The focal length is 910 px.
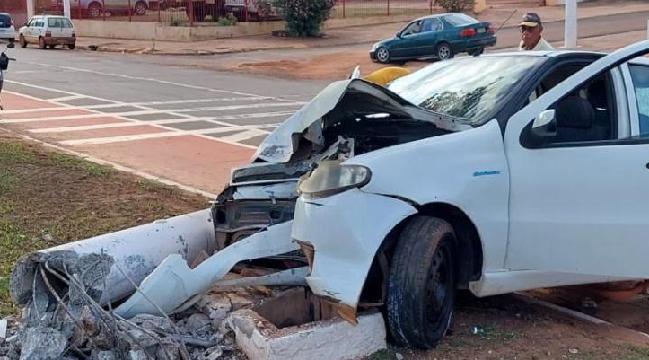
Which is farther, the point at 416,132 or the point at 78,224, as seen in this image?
the point at 78,224

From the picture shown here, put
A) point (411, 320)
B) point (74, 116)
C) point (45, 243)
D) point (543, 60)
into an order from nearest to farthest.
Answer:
point (411, 320) → point (543, 60) → point (45, 243) → point (74, 116)

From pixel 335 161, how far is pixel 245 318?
3.11 ft

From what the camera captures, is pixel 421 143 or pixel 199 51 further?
pixel 199 51

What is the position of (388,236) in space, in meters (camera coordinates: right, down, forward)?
(0.32, 0.29, 4.64)

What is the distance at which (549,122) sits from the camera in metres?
4.91

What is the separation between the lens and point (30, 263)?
482 cm

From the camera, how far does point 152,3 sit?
150 ft

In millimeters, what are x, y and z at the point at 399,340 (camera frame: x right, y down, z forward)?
(376, 815, 4635)

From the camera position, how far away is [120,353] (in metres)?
4.40

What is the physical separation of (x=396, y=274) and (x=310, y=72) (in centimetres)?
2227

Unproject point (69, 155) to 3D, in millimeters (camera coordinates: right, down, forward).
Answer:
(-3255, -310, 11385)

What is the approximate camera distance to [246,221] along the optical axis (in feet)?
18.4

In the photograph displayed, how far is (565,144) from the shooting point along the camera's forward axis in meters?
5.16

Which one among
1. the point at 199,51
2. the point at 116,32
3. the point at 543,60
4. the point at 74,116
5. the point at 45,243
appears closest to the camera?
the point at 543,60

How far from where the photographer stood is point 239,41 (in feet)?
122

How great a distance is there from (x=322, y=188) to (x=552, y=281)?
1.55m

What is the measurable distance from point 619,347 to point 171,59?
2868cm

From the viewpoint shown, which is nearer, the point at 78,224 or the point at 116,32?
the point at 78,224

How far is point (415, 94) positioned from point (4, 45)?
38.1 meters

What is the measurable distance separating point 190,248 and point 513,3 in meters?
48.9

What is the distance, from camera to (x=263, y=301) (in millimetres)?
5076

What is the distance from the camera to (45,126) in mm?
14921
